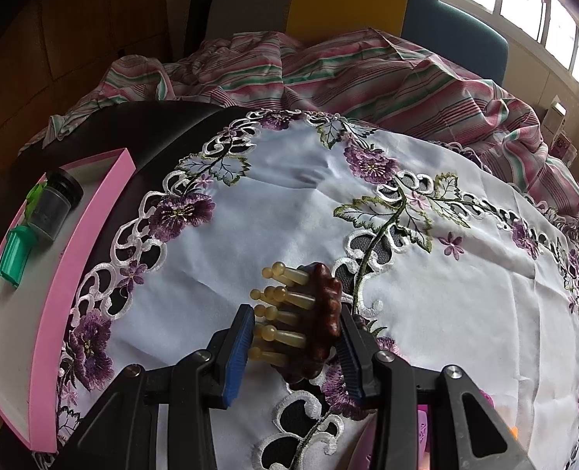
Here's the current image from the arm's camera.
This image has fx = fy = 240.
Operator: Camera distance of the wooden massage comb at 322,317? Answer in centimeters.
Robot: 9.9 centimeters
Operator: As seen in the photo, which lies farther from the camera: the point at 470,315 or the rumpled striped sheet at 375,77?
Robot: the rumpled striped sheet at 375,77
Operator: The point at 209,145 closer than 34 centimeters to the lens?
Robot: yes
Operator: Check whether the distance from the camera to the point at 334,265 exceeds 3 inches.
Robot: yes
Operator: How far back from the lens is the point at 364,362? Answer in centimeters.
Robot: 7.5 centimeters
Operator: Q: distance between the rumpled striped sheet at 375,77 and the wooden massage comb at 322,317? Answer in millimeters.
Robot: 486 millimeters
